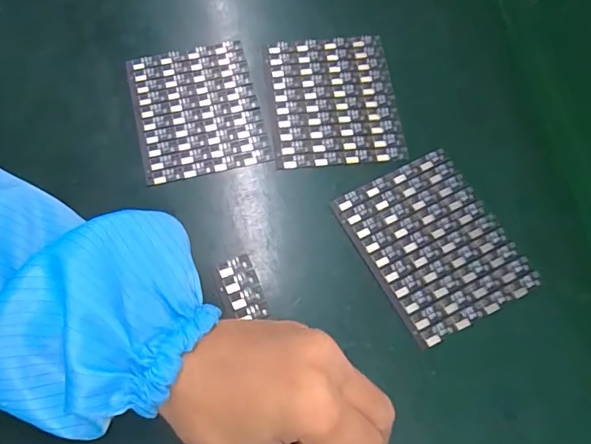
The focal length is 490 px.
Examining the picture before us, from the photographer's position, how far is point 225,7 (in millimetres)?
361

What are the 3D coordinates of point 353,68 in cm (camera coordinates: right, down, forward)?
(3.8, -10.7, 35.1)

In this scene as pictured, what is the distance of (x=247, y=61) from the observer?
1.140 feet

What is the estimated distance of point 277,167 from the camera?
12.54 inches

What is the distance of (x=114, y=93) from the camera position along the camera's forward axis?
325 millimetres

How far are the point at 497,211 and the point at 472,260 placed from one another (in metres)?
0.037

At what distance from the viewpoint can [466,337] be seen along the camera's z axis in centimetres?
29.4

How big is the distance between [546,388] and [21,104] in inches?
14.65

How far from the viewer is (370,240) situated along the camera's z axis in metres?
0.308

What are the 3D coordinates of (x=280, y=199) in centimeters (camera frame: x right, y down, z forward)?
(-1.1, -1.4, 31.2)

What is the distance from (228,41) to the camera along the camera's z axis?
34.5 cm

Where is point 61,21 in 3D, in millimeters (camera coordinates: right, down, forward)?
(-178, -153, 347)

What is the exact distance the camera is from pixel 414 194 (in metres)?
0.322

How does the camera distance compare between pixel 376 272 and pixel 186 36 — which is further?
pixel 186 36

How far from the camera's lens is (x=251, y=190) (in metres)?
0.312

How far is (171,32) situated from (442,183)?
8.31 inches

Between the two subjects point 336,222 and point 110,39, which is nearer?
point 336,222

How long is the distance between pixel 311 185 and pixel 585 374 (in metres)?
0.182

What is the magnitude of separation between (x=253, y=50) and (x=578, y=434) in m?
0.303

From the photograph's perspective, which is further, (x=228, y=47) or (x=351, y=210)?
(x=228, y=47)

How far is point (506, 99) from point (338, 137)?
119 millimetres
